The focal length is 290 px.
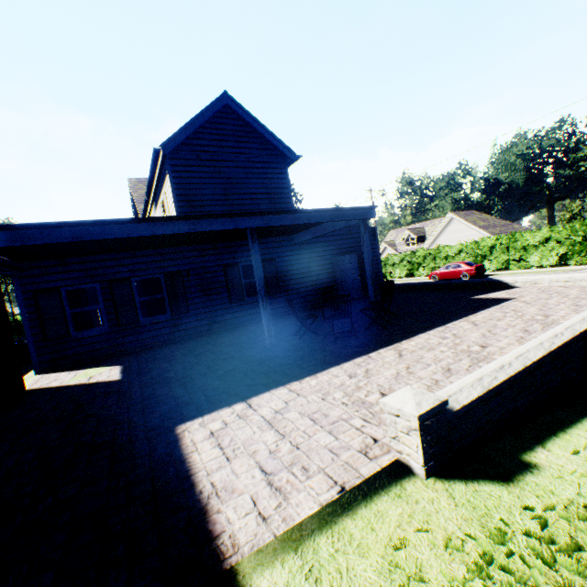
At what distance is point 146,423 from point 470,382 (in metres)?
4.45

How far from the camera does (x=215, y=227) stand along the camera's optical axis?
6797 mm

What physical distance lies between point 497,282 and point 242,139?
1168 centimetres

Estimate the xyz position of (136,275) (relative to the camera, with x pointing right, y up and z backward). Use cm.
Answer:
(-561, 64, -1046)

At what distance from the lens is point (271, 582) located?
192cm

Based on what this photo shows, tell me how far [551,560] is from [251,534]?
1946 mm

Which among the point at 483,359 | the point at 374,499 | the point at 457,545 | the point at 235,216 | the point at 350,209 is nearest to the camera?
the point at 457,545

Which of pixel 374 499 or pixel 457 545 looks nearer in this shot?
pixel 457 545

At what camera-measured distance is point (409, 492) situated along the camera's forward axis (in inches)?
99.6

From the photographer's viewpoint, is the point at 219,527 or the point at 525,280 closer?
the point at 219,527

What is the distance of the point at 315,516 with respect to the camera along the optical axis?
94.4 inches

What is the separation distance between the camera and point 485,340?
5.54 metres

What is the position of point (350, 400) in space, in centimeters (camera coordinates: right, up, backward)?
(79, -148, -406)

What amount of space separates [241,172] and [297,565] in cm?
1273

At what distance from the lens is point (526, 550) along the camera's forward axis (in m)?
1.96

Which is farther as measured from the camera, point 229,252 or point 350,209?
point 229,252

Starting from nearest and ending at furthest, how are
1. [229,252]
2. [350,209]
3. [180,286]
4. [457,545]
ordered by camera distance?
[457,545] → [350,209] → [180,286] → [229,252]

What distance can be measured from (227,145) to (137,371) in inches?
373

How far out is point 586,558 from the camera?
1856mm

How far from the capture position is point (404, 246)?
4972 cm

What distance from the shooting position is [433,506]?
93.4 inches

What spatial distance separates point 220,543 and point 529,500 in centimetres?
243

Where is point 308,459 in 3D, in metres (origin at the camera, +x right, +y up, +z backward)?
(0.15, -1.67, -2.96)
